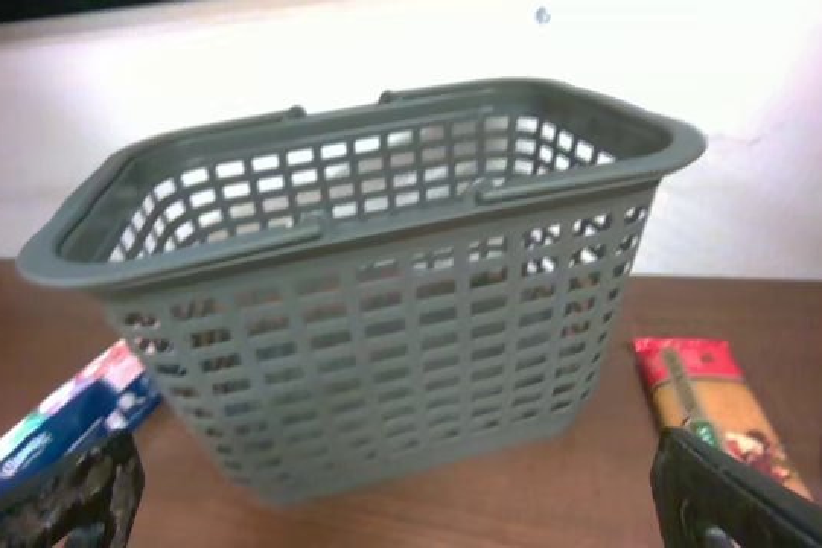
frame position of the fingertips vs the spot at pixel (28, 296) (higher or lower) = lower
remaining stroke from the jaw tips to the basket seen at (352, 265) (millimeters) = 191
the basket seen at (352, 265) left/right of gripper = left
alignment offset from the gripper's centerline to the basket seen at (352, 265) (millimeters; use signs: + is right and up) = -29, -44
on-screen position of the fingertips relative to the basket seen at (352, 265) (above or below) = below
